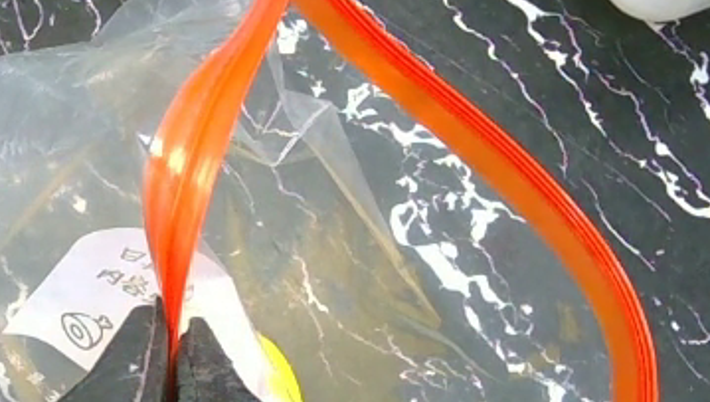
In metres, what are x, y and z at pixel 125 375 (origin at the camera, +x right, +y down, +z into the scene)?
(-0.030, 0.023, 0.109)

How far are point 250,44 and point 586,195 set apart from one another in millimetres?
312

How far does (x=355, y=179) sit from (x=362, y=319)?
0.067 m

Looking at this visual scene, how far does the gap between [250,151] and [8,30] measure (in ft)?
0.414

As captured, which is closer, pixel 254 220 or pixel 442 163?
pixel 254 220

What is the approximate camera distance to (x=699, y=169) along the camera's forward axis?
46.9cm

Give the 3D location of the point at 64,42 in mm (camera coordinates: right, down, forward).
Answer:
(-136, -74, 385)

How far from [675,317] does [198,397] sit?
1.206 feet

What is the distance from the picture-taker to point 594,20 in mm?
489

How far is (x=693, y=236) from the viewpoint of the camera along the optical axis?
45.1cm

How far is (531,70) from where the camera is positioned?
46.3 centimetres

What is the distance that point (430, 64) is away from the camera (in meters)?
0.445

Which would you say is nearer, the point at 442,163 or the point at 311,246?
the point at 311,246

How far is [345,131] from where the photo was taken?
0.414 meters

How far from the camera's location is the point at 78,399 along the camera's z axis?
99mm

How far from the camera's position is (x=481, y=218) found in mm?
417

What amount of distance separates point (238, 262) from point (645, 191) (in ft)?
0.687

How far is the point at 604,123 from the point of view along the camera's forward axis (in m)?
0.462

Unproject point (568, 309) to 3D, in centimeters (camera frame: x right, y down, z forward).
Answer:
(9.4, 5.0, 41.3)

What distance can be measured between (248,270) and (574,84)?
20.3cm
